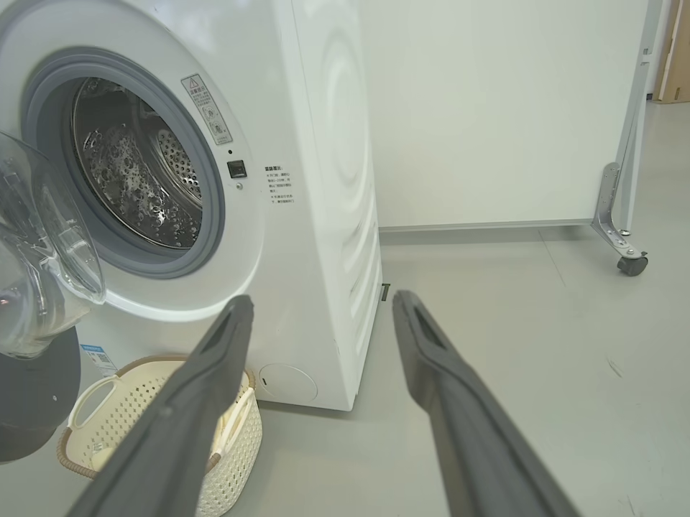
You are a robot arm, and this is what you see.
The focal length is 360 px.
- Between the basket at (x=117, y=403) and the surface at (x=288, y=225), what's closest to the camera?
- In the depth comparison of the basket at (x=117, y=403) and the surface at (x=288, y=225), the closer one is the surface at (x=288, y=225).
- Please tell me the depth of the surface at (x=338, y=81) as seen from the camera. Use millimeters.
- From where the picture was taken, the surface at (x=338, y=81) is about 512 millimeters away.
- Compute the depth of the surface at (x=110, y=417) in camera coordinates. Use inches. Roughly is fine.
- The range from the camera to the surface at (x=110, y=417) is 24 inches.
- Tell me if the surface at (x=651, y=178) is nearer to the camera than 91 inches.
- Yep
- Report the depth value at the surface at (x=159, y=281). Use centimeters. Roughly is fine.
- Relative to the camera, the surface at (x=159, y=281) sits at a depth of 59 centimeters.
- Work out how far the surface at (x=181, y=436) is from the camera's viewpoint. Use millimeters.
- From where the picture was taken, the surface at (x=181, y=436) is about 67 millimeters away.
